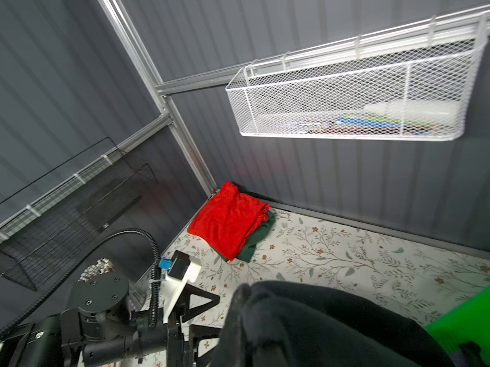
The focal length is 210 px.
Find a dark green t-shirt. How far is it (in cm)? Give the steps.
Position in the image: (258, 237)
Opposite edges: (241, 260), (272, 213)
Size in the image = sqrt((272 - 241)^2 + (260 - 213)^2) = 56 px
Real size: about 17.9 cm
Depth = focal length * real size / size in the image = 210 * 17.9 / 56 = 67.1 cm
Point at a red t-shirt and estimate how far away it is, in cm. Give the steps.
Position in the image: (226, 219)
Opposite edges: (211, 246), (247, 194)
Size in the image = sqrt((247 - 211)^2 + (246 - 194)^2) = 63 px
Real size: about 22.0 cm
Depth = focal length * real size / size in the image = 210 * 22.0 / 63 = 73.3 cm
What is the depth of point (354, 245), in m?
0.587
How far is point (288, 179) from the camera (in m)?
0.718
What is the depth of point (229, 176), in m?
0.918
